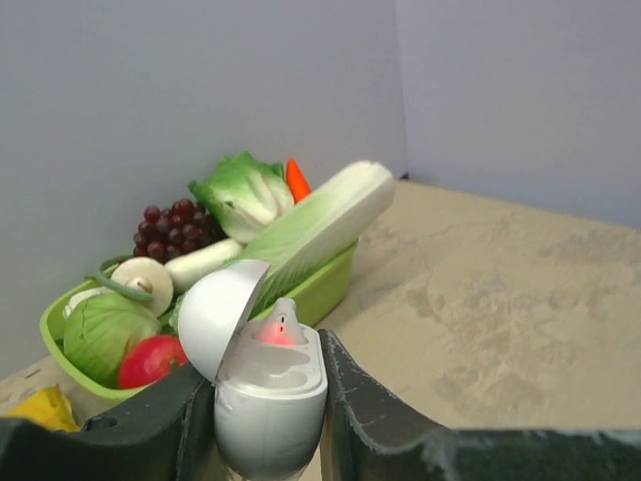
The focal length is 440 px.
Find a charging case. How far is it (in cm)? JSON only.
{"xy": [264, 364], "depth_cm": 10.5}
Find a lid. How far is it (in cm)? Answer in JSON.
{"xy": [217, 307], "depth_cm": 9.4}
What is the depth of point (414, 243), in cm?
64.4
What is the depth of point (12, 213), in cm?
51.4
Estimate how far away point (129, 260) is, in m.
0.583
